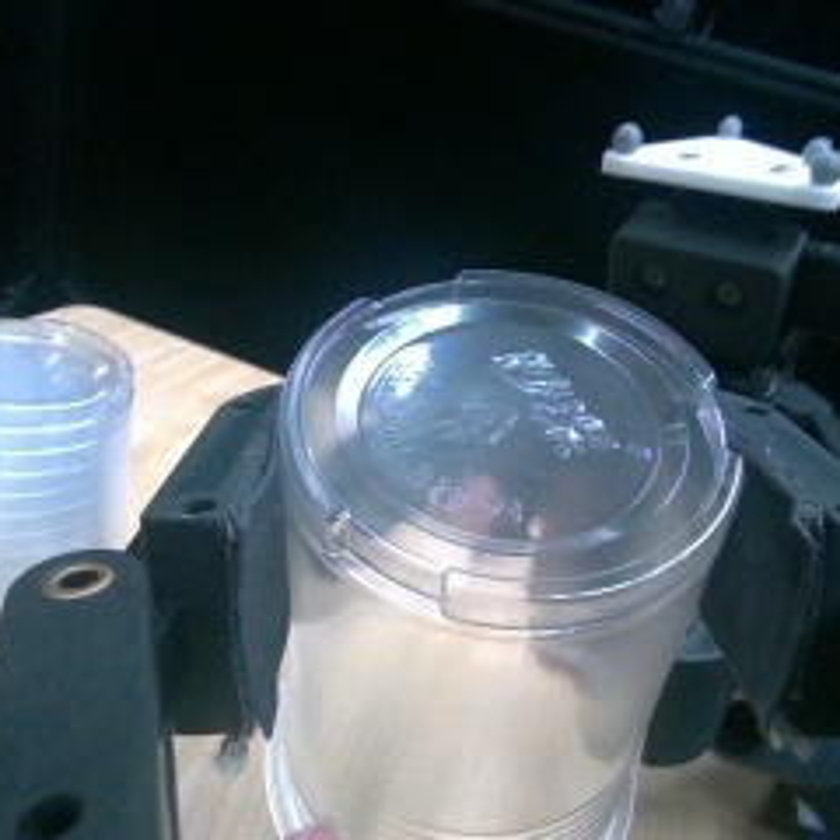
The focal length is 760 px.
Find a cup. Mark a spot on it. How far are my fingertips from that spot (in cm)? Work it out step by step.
Where the fingertips would meet: pixel (484, 471), depth: about 11.4 cm
Cup: pixel (509, 463), depth: about 8.4 cm
Ahead = object depth - fingertip depth = 8.4 - 11.4 = -3.0 cm
Right of the fingertips: about 0.0 cm
Down from the fingertips: about -0.3 cm
Distance = sqrt(ahead^2 + right^2 + down^2) = sqrt((-3.0)^2 + 0.0^2 + (-0.3)^2) = 3.0 cm
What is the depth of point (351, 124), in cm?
101.7
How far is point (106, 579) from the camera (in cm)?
7.1
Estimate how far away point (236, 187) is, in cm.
112.2
